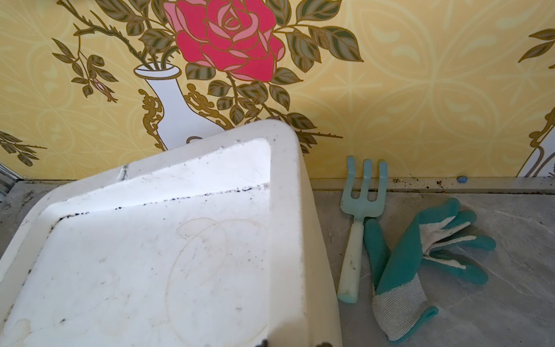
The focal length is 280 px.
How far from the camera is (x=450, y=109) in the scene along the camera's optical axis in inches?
13.62

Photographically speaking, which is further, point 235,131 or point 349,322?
point 349,322

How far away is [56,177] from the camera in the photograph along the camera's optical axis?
24.43 inches

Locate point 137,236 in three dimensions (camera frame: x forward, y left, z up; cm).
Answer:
(18.3, 9.1, -3.9)

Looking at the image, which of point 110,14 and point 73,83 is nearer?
point 110,14

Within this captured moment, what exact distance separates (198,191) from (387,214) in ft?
0.995

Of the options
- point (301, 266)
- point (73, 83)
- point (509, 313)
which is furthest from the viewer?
point (73, 83)

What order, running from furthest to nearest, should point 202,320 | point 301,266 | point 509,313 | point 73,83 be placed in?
point 73,83 → point 509,313 → point 202,320 → point 301,266

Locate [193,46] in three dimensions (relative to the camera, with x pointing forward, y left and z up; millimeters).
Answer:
(340, 95, 134)

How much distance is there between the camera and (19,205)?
0.588 meters

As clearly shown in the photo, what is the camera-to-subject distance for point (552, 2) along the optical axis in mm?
248

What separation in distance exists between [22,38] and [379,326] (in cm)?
54.7

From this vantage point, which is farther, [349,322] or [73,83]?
[73,83]

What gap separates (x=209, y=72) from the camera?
0.363 m

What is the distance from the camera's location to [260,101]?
381mm

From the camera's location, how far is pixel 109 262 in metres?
0.179

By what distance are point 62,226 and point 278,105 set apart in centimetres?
26.2

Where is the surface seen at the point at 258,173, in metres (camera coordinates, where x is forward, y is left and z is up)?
(0.161, 0.011, -0.001)

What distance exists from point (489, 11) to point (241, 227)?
0.292 metres

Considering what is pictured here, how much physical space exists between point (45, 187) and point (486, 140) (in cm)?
79.2

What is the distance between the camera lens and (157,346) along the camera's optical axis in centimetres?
13.2

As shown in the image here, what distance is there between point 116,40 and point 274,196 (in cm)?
33.3

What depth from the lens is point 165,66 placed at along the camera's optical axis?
1.204 ft
